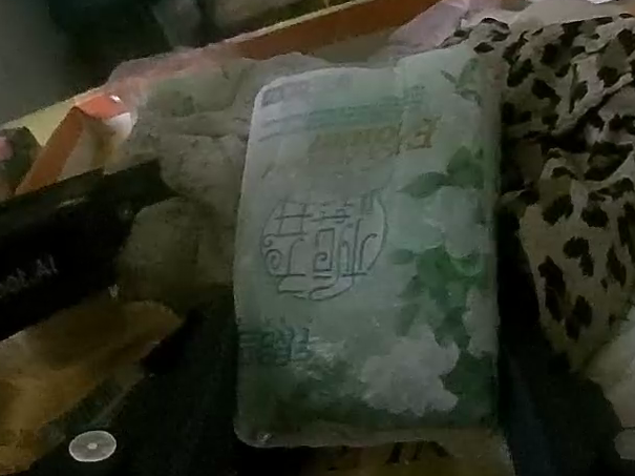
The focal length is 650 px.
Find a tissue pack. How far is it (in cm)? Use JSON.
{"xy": [376, 244], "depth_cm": 11.1}
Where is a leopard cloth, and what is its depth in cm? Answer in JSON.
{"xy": [607, 148], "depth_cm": 12.3}
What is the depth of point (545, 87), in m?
0.14
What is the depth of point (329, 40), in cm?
28.5
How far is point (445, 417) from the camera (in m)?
0.10
